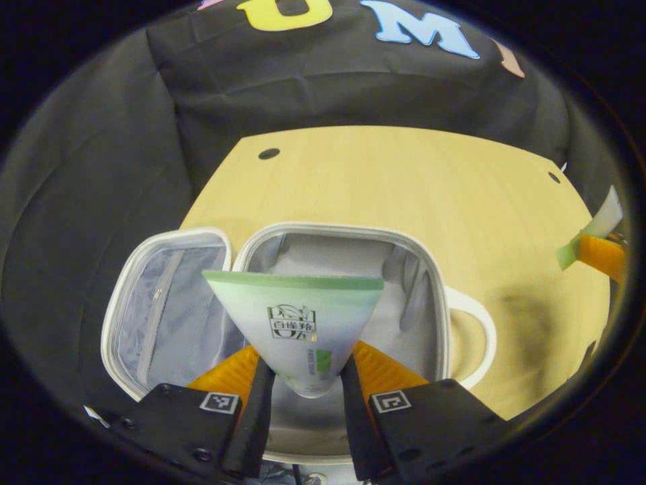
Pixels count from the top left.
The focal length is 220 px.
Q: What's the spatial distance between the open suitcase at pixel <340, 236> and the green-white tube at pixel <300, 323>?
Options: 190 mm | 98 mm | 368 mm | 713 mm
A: 190 mm
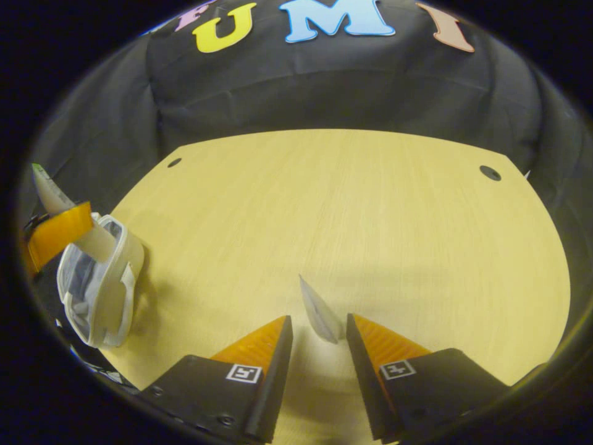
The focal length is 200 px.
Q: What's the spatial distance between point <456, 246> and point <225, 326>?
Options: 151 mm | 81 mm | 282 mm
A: 282 mm
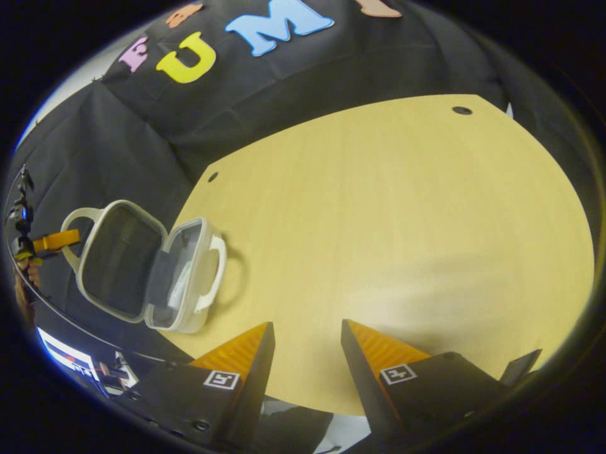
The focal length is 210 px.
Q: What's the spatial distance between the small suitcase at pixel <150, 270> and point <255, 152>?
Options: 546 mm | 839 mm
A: 546 mm
